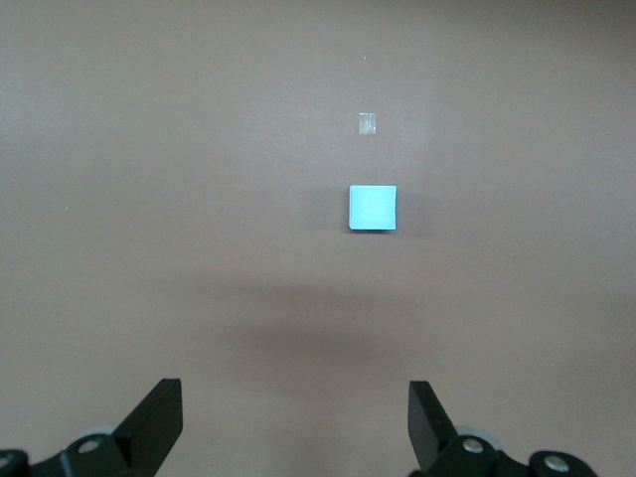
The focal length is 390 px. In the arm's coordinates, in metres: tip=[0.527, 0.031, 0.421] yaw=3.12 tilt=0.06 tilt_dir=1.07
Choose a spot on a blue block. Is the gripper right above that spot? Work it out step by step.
Blue block: at (372, 209)
Going straight down, the gripper lands at: (322, 243)
Gap right in the picture ≈ 0.070 m
Gap up in the picture ≈ 0.055 m
Picture right, in the arm's axes = (cos(yaw), sin(yaw)) = (cos(3.12), sin(3.12)) = (-1.000, 0.022)
Picture up, in the arm's axes = (-sin(yaw), cos(yaw)) = (-0.022, -1.000)
Move = gap right × picture right + gap up × picture up = 0.070 × (-1.000, 0.022) + 0.055 × (-0.022, -1.000) = (-0.071, -0.053) m
Target = tip + move = (0.527, 0.031) + (-0.071, -0.053) = (0.456, -0.022) m
Distance to move = √((-0.071)² + (-0.053)²) = 0.089 m
Lined up (within 0.02 m)? 0.089 ≥ 0.02, so no
